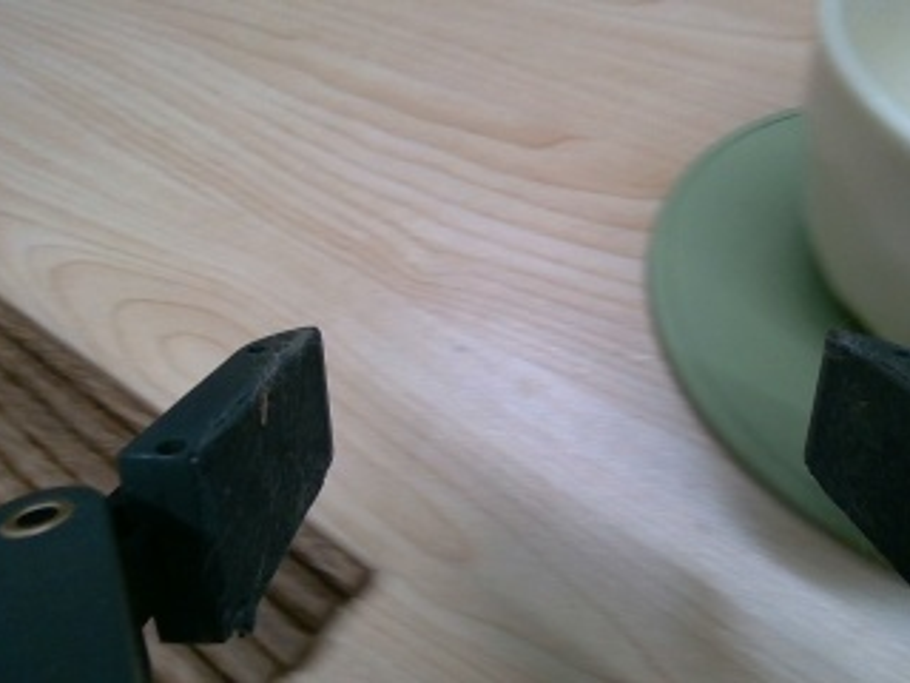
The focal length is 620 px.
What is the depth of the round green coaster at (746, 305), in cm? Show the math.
Real size ≈ 4.7 cm
Edges: (675, 372), (853, 324)
Size in pixels = √((853 - 675)² + (372 - 324)²) = 184 px
Depth = focal length · real size / size in pixels = 620 · 4.7 / 184 = 15.8 cm
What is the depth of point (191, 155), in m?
0.213
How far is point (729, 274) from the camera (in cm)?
16.3
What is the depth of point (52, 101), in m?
0.238
